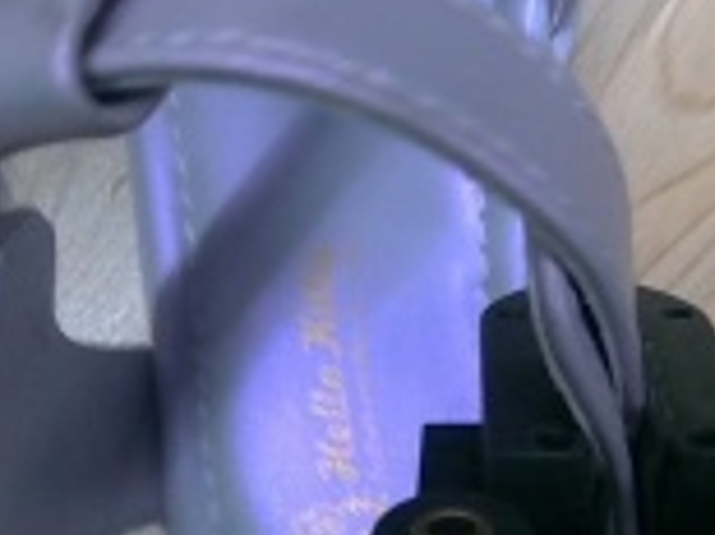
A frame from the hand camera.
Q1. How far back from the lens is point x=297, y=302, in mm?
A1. About 126 millimeters from the camera.

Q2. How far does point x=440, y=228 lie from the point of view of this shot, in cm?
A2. Approximately 12.6 centimeters.

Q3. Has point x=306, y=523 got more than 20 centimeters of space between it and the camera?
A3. No

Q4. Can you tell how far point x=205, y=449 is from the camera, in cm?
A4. 12.6 centimeters or so.

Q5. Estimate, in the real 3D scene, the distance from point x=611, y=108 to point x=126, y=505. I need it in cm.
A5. Roughly 8.3 centimeters.

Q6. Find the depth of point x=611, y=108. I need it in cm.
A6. I'd say 13.9 centimeters.

